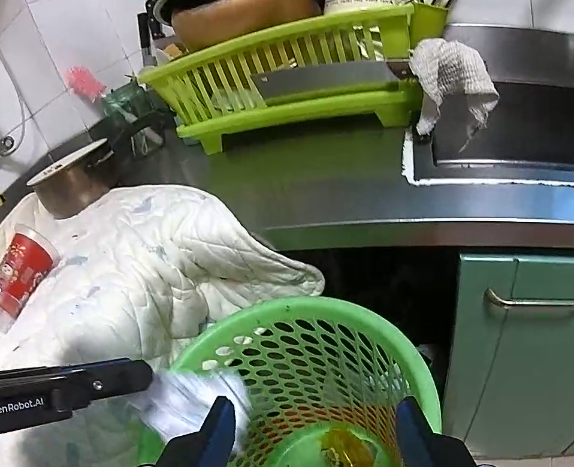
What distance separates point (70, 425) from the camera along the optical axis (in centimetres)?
25.4

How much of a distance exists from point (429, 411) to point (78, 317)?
1.173 feet

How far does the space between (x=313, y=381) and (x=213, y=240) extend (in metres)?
0.21

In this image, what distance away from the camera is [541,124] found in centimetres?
63.0

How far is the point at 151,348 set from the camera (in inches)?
14.79

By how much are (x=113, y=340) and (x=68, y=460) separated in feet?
0.42

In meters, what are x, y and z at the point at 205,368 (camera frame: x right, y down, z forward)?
(-0.089, 0.141, 0.368)

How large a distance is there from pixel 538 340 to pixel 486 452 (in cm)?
44.1

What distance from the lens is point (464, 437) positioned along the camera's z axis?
588 millimetres

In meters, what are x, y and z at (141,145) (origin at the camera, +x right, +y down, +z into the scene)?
(-0.321, -0.207, 0.763)

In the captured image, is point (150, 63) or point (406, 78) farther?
point (150, 63)

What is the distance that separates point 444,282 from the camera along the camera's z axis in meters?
0.41

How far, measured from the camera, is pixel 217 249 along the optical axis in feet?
1.33

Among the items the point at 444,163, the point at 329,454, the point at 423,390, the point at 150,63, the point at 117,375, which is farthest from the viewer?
the point at 150,63

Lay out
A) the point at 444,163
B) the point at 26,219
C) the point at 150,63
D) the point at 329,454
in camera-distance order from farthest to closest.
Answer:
1. the point at 150,63
2. the point at 26,219
3. the point at 329,454
4. the point at 444,163

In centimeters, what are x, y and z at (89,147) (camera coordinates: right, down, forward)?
(-41.6, -20.1, 69.5)

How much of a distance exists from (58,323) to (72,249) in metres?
0.18

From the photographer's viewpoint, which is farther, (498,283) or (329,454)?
(329,454)

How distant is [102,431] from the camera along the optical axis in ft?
0.93

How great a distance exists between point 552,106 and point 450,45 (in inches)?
16.82

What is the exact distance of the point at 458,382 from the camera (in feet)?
1.55

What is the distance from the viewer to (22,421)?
0.350 feet
